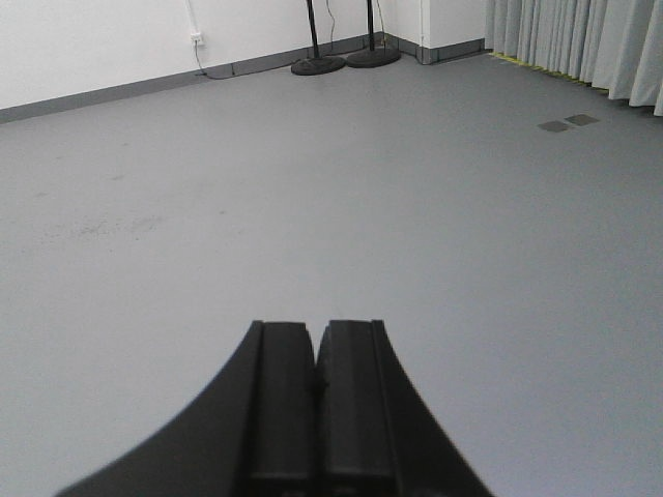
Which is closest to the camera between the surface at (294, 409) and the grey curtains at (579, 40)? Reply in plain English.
Of the grey curtains at (579, 40) and the surface at (294, 409), the one nearer the lens is the surface at (294, 409).
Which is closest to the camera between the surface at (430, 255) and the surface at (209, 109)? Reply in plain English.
Of the surface at (209, 109) and the surface at (430, 255), the one nearer the lens is the surface at (430, 255).
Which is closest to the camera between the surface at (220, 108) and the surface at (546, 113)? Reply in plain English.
Of the surface at (546, 113) and the surface at (220, 108), the one nearer the lens is the surface at (546, 113).
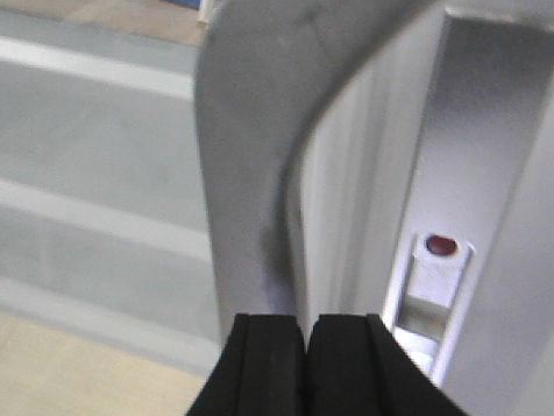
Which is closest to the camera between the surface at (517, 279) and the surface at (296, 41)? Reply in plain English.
Of the surface at (296, 41) and the surface at (517, 279), the one nearer the lens is the surface at (296, 41).
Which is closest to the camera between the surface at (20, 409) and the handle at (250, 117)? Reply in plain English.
Of the handle at (250, 117) and the surface at (20, 409), the one nearer the lens is the handle at (250, 117).
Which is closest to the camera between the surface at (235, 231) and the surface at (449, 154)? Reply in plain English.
Of the surface at (449, 154) and the surface at (235, 231), the one nearer the lens is the surface at (235, 231).
